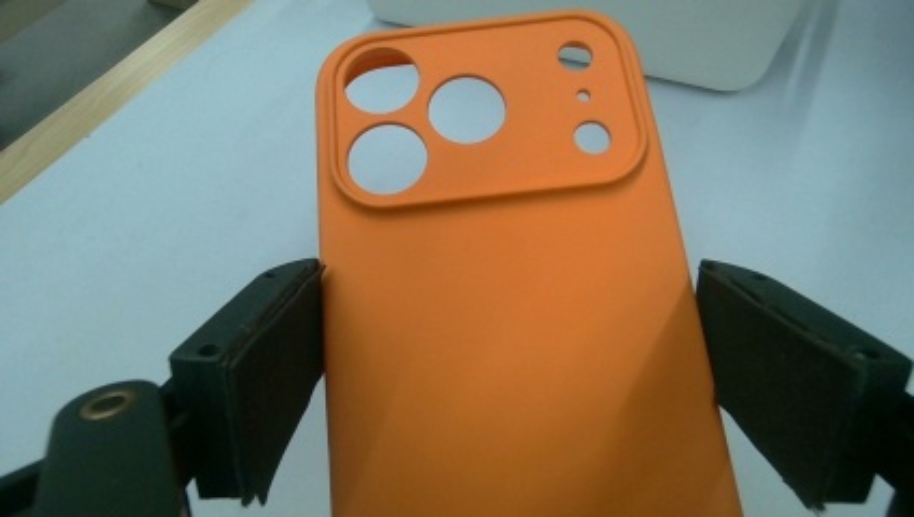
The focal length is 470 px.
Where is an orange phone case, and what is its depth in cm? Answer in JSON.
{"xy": [522, 403], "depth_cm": 8.1}
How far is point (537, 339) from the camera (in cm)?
8.3
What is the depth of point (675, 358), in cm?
8.2
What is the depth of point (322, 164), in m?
0.09
